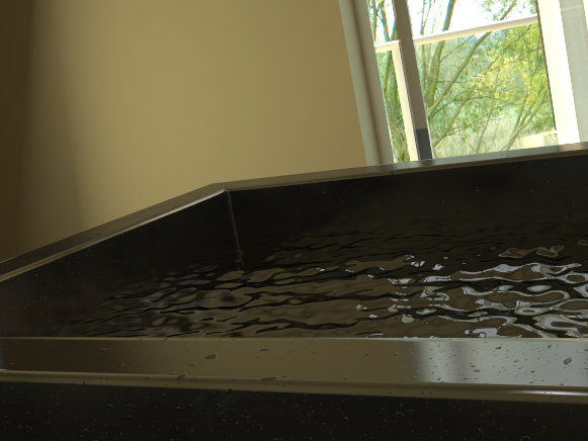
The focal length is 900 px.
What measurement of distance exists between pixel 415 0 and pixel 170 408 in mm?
3510

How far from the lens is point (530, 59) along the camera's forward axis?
3.81 meters

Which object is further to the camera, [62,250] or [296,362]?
[62,250]

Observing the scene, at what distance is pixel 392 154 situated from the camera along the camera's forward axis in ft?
13.7

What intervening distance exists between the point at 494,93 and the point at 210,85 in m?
1.34

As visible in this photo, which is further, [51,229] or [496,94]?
[51,229]

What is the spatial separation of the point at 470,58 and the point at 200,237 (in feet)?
8.27

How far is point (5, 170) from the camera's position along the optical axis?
510 centimetres

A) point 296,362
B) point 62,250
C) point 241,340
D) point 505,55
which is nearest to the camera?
point 296,362

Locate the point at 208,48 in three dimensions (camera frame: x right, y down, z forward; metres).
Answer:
(-0.41, -0.84, 4.30)

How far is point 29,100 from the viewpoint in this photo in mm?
4894

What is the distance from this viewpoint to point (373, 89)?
4.14 metres

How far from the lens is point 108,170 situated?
4.75 m

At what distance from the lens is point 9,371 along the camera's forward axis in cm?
78

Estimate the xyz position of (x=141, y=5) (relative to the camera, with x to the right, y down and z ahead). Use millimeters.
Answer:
(-767, -1082, 4414)

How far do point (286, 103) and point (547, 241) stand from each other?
288 cm

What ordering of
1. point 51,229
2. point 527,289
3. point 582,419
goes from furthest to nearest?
1. point 51,229
2. point 527,289
3. point 582,419

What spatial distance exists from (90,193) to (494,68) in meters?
2.25

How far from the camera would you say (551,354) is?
2.03 ft

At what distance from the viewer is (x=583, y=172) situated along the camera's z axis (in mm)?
1481

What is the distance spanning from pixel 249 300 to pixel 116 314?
8.6 inches

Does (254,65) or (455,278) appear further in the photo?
(254,65)

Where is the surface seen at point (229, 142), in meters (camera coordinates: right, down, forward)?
(-0.32, -0.38, 4.37)
